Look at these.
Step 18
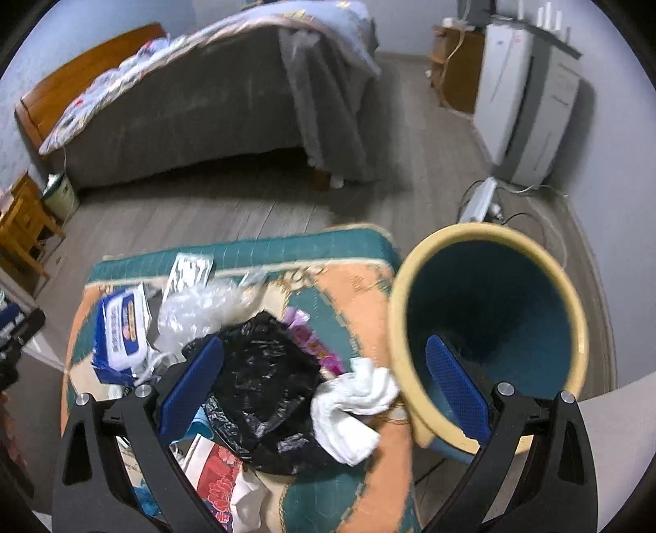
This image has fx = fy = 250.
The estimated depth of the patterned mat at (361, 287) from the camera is 26.2 cm.
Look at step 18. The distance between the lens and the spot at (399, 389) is 18.8 cm.
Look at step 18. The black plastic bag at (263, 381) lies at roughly 17.8 cm from the camera.
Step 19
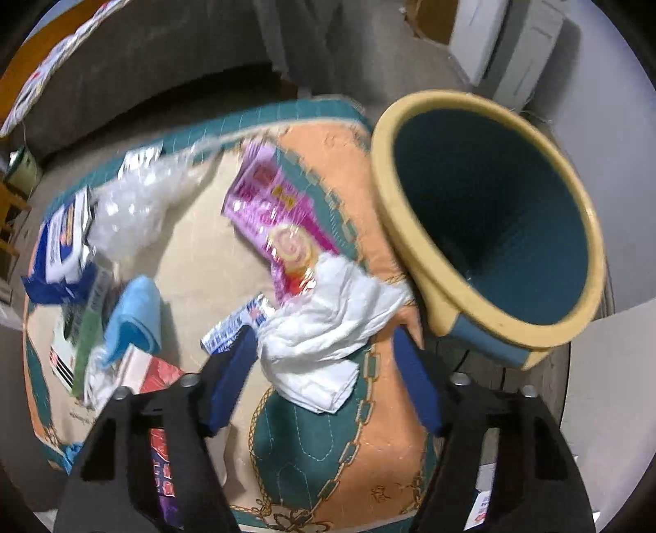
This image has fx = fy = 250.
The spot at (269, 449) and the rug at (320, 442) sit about 3.2 cm from each other.
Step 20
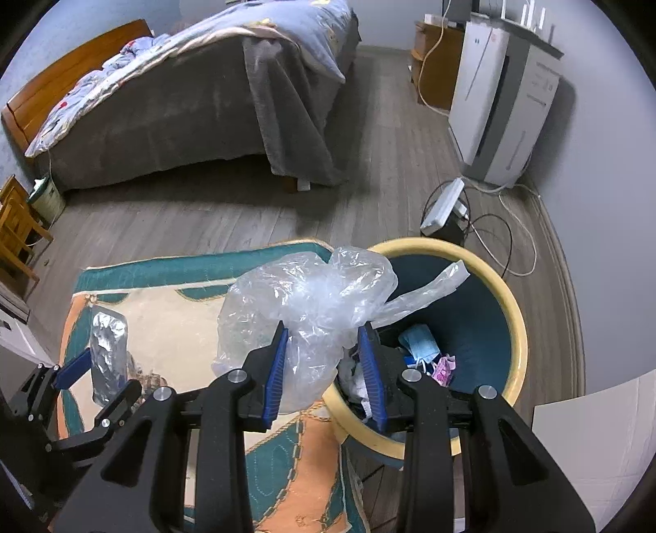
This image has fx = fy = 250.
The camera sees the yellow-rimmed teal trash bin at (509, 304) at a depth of 25.2 cm.
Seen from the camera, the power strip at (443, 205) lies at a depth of 59.4 cm.
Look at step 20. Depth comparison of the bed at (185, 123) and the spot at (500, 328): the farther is the bed at (185, 123).
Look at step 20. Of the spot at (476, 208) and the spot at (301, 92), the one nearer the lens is the spot at (301, 92).
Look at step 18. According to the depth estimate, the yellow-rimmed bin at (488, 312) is 33.9 cm from the camera.
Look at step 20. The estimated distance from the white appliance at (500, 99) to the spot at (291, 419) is 89.6 cm.
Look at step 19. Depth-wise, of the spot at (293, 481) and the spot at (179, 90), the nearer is the spot at (293, 481).
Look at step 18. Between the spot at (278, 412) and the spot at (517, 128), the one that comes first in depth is the spot at (278, 412).
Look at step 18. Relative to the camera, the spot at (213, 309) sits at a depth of 23.8 cm.
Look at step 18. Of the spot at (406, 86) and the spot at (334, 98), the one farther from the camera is the spot at (406, 86).
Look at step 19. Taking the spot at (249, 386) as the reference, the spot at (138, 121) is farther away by 47.7 cm.
